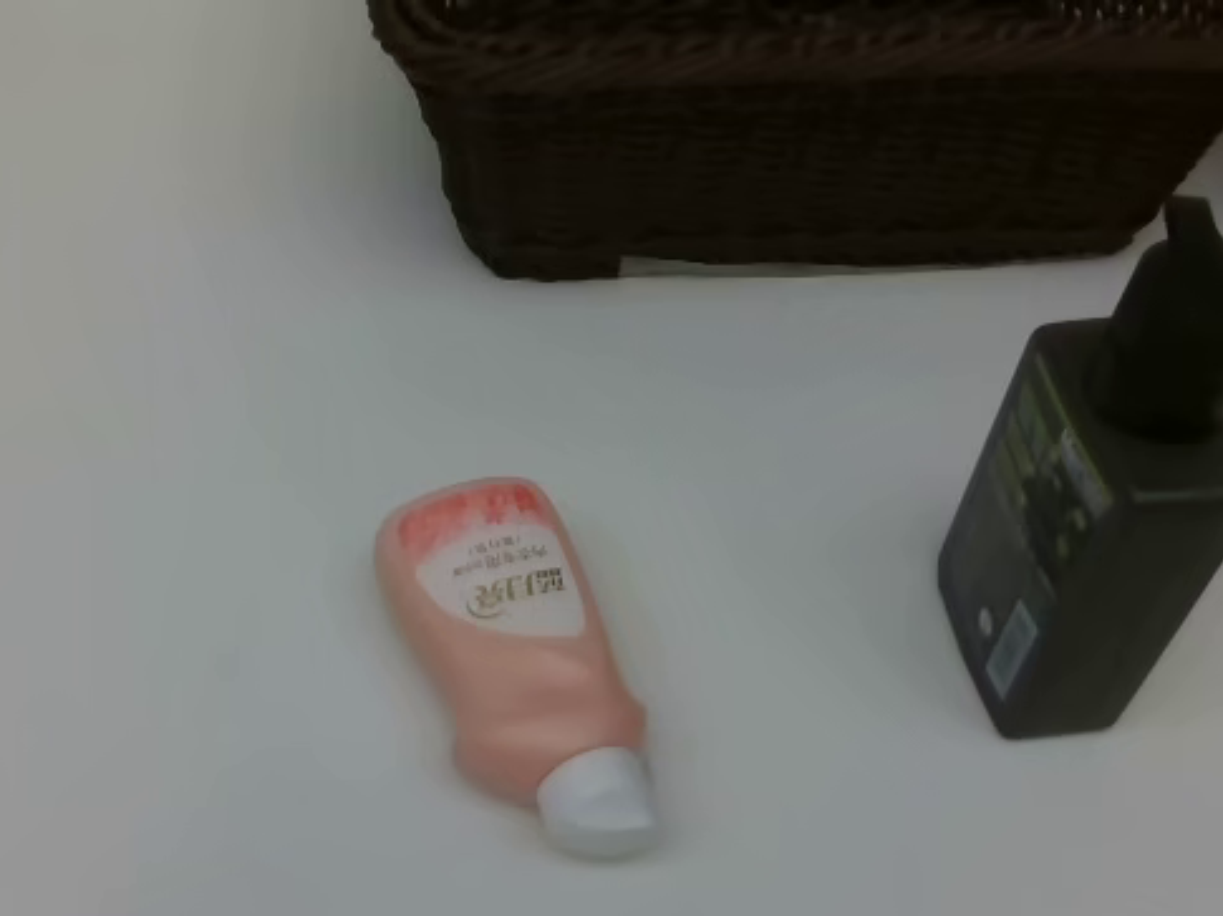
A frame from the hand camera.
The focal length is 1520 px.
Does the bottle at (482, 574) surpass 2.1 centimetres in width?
Yes
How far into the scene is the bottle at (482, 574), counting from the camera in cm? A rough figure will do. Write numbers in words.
Forty-two centimetres
